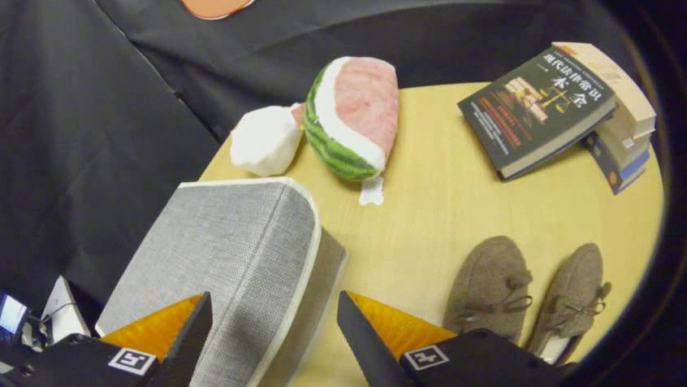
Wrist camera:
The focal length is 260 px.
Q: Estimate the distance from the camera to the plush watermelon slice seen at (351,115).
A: Around 36.0 centimetres.
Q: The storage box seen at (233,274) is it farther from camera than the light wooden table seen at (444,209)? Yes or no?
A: No.
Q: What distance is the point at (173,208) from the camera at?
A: Around 27.1 centimetres.
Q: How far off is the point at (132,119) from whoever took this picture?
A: Around 67.7 centimetres.
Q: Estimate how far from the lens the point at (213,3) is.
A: Around 48.0 centimetres.
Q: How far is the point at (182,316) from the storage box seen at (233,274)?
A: Around 7.9 centimetres.
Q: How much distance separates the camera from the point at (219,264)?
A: Around 18.8 centimetres.
